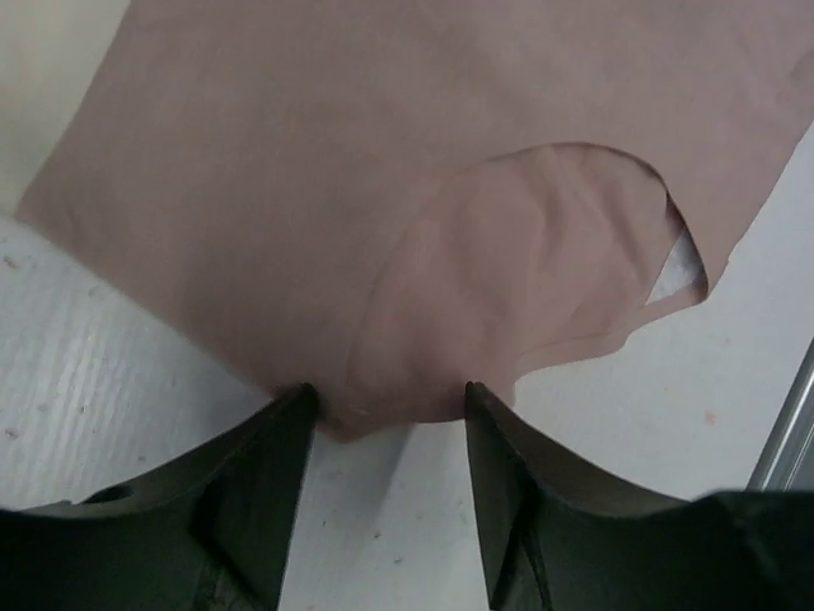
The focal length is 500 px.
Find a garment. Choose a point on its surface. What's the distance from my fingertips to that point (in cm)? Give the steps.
Where the fingertips would meet: pixel (387, 391), depth ≈ 14.8 cm
Garment: pixel (388, 203), depth ≈ 15.2 cm
Ahead = object depth - fingertip depth = 15.2 - 14.8 = 0.4 cm
Right of the fingertips ≈ 0.0 cm
Down from the fingertips ≈ -5.7 cm
Straight-line distance = √(ahead² + right² + down²) = √(0.4² + 0.0² + (-5.7)²) = 5.7 cm
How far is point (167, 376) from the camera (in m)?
0.140
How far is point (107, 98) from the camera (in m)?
0.122
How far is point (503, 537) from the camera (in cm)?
9.0
